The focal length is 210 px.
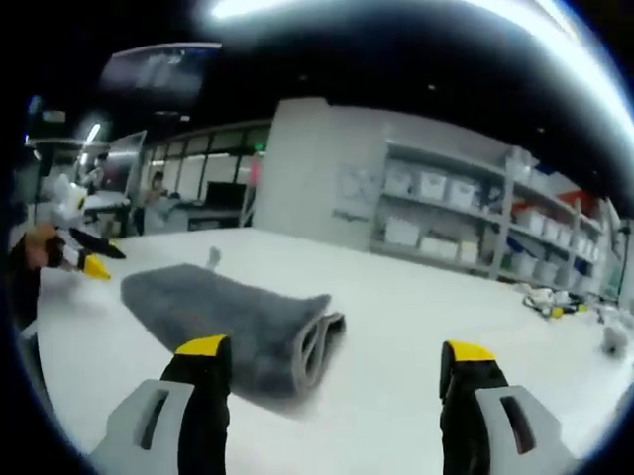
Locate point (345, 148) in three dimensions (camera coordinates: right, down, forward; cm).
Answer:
(23.9, -157.0, 311.7)

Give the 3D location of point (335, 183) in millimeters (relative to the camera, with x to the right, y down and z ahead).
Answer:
(79, -993, 3209)

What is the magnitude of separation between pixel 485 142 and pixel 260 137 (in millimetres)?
4328

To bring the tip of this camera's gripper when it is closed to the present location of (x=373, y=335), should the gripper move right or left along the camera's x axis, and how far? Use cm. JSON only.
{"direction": "right", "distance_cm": 5.9}

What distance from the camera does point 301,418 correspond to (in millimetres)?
141

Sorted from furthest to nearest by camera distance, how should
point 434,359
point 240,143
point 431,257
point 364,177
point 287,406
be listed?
point 240,143 > point 364,177 > point 431,257 > point 434,359 > point 287,406

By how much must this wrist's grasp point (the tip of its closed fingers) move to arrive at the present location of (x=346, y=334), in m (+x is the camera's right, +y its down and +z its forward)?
(0.013, 0.082, 0.178)

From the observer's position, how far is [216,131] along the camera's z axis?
4.086 metres

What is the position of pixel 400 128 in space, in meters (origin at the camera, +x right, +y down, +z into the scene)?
(1.121, -1.893, 2.840)

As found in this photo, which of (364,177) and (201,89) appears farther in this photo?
(364,177)

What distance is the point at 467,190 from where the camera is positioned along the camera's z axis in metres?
2.160

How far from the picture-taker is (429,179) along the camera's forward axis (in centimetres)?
224.6

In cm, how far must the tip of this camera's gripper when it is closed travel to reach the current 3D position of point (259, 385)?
11.3

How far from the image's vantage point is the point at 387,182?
258.3 centimetres

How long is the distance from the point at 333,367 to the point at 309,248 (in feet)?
2.476

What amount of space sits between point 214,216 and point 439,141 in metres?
3.535

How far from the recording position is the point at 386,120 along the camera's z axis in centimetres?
287.6

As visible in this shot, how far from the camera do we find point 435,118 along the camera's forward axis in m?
2.648

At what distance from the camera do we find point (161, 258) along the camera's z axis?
0.429 meters

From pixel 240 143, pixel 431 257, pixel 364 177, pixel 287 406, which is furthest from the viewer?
pixel 240 143

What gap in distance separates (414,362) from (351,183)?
3.119 meters

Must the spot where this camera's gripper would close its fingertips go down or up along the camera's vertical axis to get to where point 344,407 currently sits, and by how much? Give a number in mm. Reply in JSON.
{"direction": "down", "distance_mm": 103}

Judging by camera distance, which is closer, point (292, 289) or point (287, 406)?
point (287, 406)

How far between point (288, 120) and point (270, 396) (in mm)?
4086

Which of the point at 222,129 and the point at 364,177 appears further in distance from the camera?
the point at 222,129

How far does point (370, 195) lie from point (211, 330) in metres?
3.106

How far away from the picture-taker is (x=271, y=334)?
223mm
